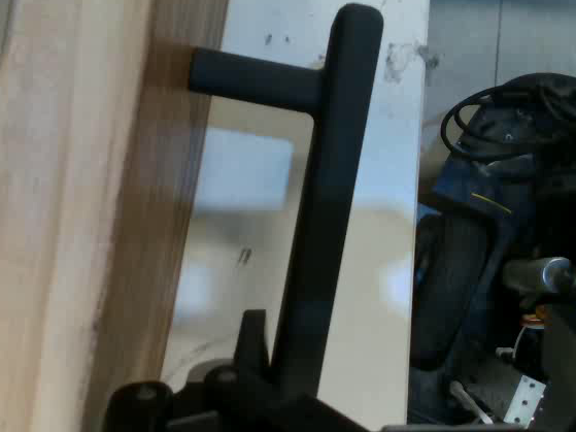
**Looking at this photo, what's the depth of the handle @ x=325, y=209 (mm)?**
194 millimeters or so.

**does the spot at pixel x=39, y=272 exceed 80 millimeters in distance from the camera
Return a boolean.**
true

**Can you tell how far the spot at pixel x=230, y=192 is from the camera (mm)?**
I'd say 260 millimeters.

**What's the depth of the spot at pixel x=194, y=221 in this frame (mm)?**
That's 259 millimeters.

**Which object, the spot at pixel x=235, y=112 or the spot at pixel x=24, y=322, has more distance to the camera?**
The spot at pixel x=235, y=112 is further away.

